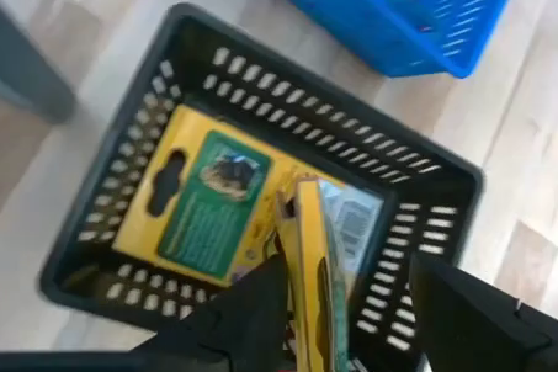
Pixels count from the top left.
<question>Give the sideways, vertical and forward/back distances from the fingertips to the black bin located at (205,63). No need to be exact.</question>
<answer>left 56 millimeters / up 53 millimeters / forward 73 millimeters</answer>
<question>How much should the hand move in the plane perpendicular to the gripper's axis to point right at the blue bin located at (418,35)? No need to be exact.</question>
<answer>right 34 millimeters / up 64 millimeters</answer>
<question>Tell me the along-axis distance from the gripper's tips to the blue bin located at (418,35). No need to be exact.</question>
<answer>approximately 93 millimeters</answer>
